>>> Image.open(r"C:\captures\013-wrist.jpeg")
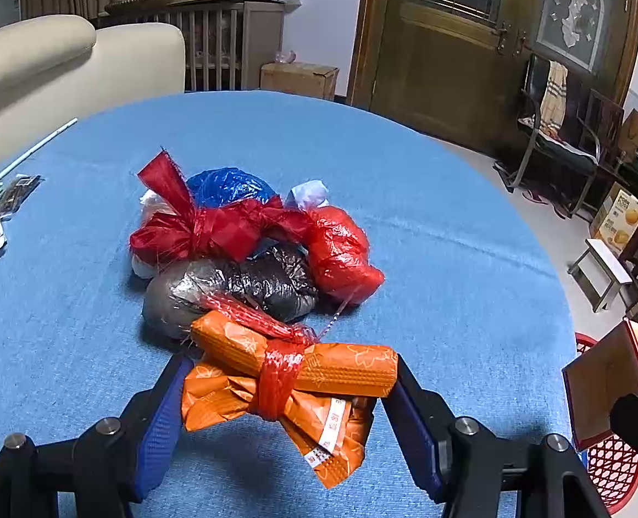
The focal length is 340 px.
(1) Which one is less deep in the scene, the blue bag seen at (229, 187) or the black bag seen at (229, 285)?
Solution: the black bag
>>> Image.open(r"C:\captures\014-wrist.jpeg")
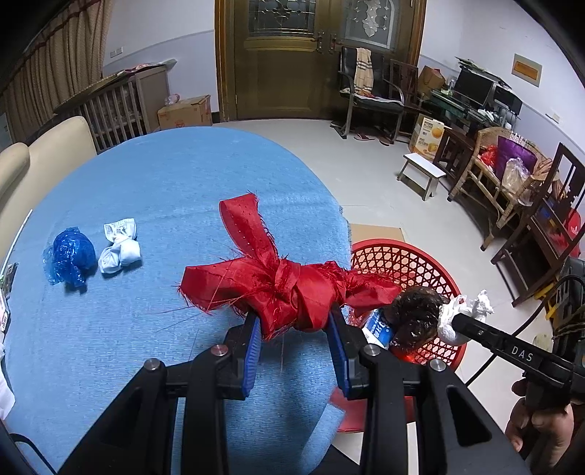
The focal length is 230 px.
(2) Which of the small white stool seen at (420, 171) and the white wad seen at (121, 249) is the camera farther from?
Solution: the small white stool
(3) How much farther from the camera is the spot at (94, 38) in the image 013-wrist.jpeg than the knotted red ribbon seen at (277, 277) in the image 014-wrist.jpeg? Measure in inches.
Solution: 15 inches
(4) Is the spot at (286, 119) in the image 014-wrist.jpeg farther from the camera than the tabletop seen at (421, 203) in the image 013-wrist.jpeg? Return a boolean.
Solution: true
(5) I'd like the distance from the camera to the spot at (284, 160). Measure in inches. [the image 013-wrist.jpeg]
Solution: 17 inches
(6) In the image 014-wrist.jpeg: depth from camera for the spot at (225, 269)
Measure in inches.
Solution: 4 inches
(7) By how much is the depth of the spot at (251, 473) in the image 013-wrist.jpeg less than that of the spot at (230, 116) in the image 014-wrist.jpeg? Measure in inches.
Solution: 78 inches
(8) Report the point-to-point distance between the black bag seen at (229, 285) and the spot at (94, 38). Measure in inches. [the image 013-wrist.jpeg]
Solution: 29 inches
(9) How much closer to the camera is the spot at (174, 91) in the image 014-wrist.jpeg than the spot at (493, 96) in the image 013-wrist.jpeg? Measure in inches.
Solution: 15 inches
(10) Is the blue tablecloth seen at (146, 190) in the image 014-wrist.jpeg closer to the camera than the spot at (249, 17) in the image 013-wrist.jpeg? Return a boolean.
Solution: true
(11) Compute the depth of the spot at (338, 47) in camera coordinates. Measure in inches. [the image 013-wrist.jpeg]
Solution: 86 inches
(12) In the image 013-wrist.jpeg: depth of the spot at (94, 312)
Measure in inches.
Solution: 9 inches
